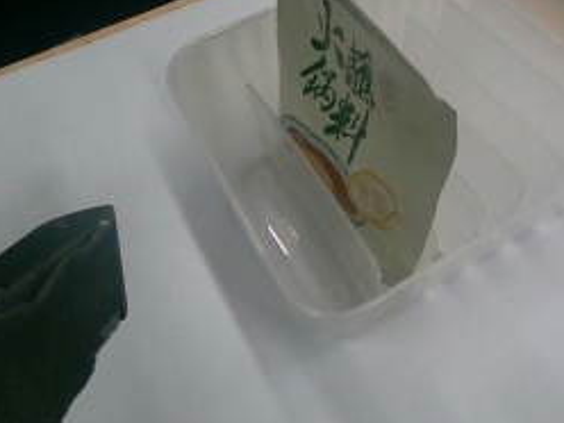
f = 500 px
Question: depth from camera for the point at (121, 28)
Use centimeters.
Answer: approximately 42.8 centimeters

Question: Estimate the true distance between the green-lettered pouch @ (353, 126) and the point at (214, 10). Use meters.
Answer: approximately 0.254 meters

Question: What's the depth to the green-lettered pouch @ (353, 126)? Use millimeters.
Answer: approximately 201 millimeters

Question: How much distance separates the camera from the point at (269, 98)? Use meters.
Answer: approximately 0.281 meters

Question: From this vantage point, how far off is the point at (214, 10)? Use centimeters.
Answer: approximately 40.3 centimeters

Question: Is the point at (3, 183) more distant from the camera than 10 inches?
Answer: yes

